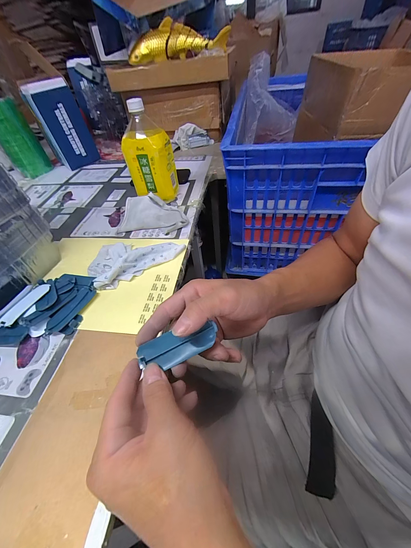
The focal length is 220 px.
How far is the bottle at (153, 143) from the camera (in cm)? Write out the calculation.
Edge pixels: (135, 97), (166, 202)
Real size ~ 24.6 cm
Size in pixels = sqrt((166 - 135)**2 + (202 - 97)**2) = 109 px
Depth = focal length * real size / size in pixels = 220 * 24.6 / 109 = 49.7 cm
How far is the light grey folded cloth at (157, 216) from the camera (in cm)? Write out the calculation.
Edge pixels: (121, 219), (188, 221)
Real size ~ 14.6 cm
Size in pixels = sqrt((188 - 121)**2 + (221 - 219)**2) = 67 px
Depth = focal length * real size / size in pixels = 220 * 14.6 / 67 = 47.9 cm
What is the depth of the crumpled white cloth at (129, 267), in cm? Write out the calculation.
Edge pixels: (94, 288), (183, 244)
Real size ~ 18.5 cm
Size in pixels = sqrt((183 - 94)**2 + (288 - 244)**2) = 99 px
Depth = focal length * real size / size in pixels = 220 * 18.5 / 99 = 41.1 cm
